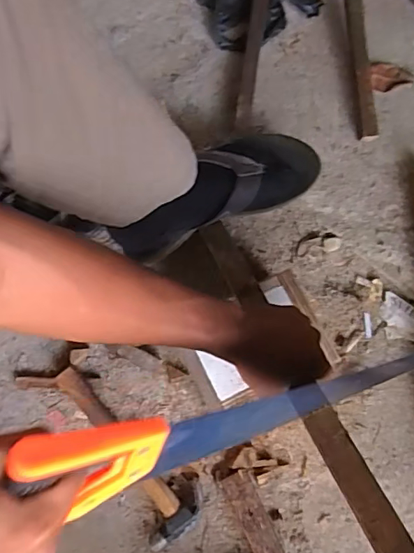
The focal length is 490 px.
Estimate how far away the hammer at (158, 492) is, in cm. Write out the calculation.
Opposite edges: (69, 365), (174, 541)
True size across the view ≈ 25.9 cm
Size in pixels = √((174 - 69)² + (541 - 365)²) = 205 px
Depth = focal length · true size / size in pixels = 490 · 25.9 / 205 = 61.9 cm
